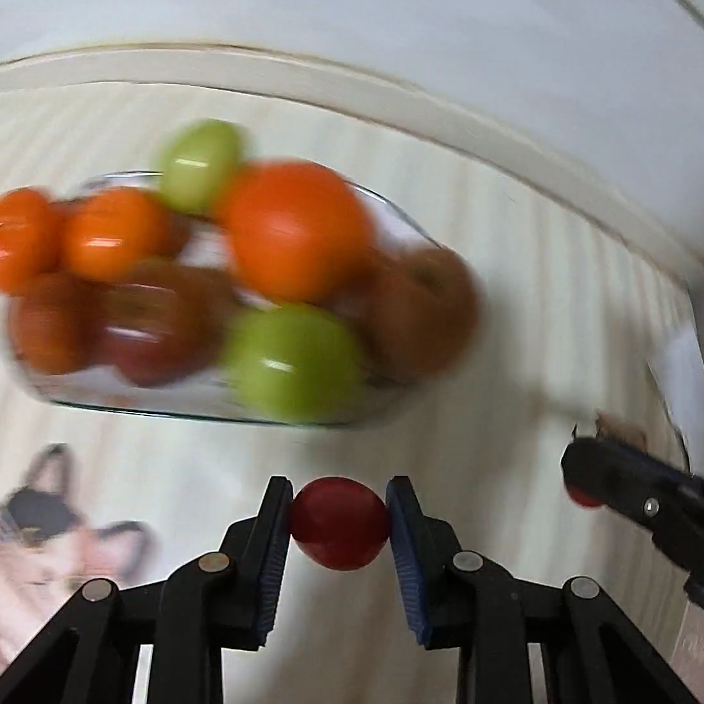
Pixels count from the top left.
(1) Grasp planning: width of the stemless red tomato at (340, 526)?
Solution: Approximately 0.031 metres.
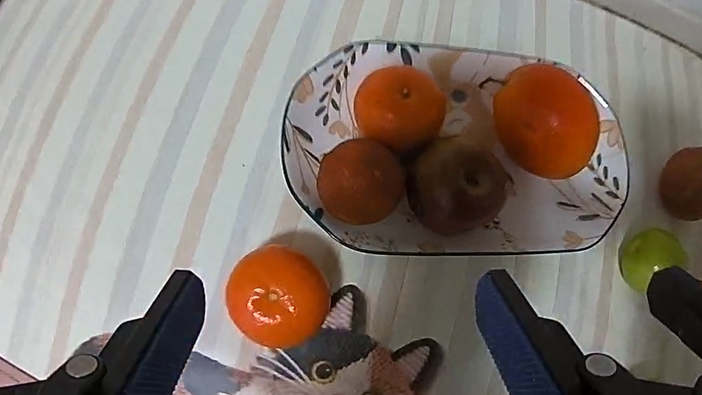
(2) Grasp planning: width of the dark apple at (458, 184)?
Solution: Approximately 0.063 metres.
